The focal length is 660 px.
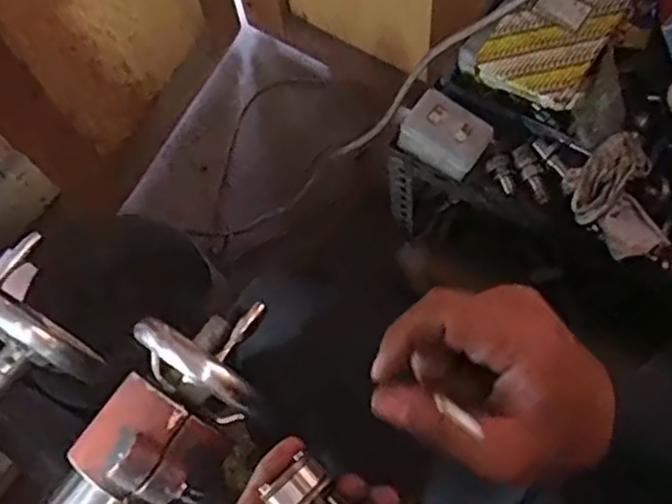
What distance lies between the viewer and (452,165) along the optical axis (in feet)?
2.30

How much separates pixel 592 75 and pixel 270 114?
0.77 metres

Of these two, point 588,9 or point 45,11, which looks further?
point 45,11

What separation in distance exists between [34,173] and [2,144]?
0.05 meters

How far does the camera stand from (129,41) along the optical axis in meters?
1.18

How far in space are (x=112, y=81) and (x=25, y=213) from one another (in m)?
0.40

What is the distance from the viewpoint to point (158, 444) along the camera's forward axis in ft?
1.28

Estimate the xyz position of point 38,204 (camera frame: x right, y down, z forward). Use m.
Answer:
(-0.390, -0.063, 0.898)

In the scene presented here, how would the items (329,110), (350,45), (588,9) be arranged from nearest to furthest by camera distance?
(588,9) → (329,110) → (350,45)

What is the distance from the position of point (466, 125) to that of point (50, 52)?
0.70 metres

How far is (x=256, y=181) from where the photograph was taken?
1.26 meters

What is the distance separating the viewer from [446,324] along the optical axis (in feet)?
0.89

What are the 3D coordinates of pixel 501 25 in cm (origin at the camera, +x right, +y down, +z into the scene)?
(17.6, -24.1, 69.3)

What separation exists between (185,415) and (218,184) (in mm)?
1037

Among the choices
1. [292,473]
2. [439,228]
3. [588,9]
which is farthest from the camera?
[439,228]

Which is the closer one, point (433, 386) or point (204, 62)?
point (433, 386)

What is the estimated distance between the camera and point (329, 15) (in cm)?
128.3

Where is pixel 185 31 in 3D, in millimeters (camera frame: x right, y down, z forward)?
(-287, -425, 1301)

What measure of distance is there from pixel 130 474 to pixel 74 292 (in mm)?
675

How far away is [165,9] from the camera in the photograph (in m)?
1.23

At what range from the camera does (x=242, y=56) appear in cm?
144.0

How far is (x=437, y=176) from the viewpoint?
2.443ft
